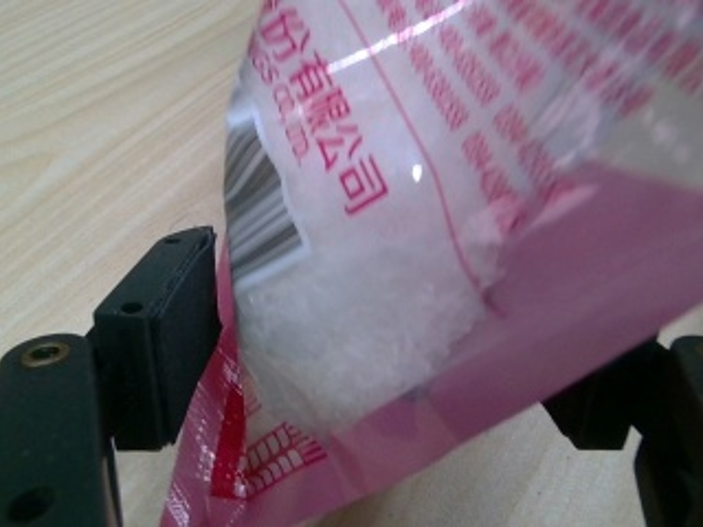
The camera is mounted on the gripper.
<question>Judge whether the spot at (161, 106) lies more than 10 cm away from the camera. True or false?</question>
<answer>True.</answer>
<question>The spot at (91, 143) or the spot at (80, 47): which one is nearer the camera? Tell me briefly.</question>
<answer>Looks like the spot at (91, 143).</answer>
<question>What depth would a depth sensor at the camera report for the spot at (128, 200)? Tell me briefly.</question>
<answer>The camera is 16.2 cm from the spot at (128, 200).</answer>
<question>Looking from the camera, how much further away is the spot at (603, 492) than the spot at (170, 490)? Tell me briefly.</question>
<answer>Estimated 2.1 cm.</answer>
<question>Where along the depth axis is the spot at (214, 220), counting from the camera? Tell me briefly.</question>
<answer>Somewhere near 16.0 cm.</answer>
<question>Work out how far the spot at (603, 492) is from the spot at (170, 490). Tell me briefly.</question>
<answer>Close to 10.8 cm.</answer>
